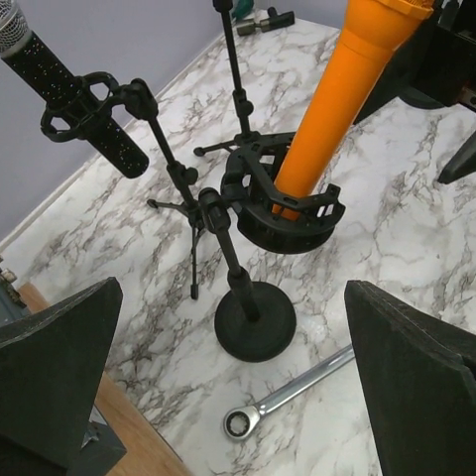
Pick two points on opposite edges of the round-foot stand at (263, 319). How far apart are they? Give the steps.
Physical span ≈ 10.6 cm
Edge pixels: (218, 338), (293, 308)
Apparent span = √((293 - 218)² + (338 - 308)²) = 81 px
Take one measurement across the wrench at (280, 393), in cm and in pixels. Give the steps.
Physical span ≈ 16.5 cm
Edge pixels: (226, 433), (335, 353)
Apparent span = √((335 - 226)² + (433 - 353)²) = 135 px
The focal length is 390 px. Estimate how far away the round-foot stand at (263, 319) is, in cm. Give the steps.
Distance = focal length × physical span / apparent span = 390 × 10.6 / 81 = 51.0 cm
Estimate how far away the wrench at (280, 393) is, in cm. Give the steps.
Distance = focal length × physical span / apparent span = 390 × 16.5 / 135 = 47.7 cm
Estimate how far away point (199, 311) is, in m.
0.547
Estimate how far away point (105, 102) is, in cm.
38.4
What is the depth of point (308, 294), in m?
0.538
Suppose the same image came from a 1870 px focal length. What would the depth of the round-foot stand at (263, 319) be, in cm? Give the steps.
Distance = focal length × physical span / apparent span = 1870 × 10.6 / 81 = 244.7 cm
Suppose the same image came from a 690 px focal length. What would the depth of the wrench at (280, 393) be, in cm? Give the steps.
Distance = focal length × physical span / apparent span = 690 × 16.5 / 135 = 84.3 cm
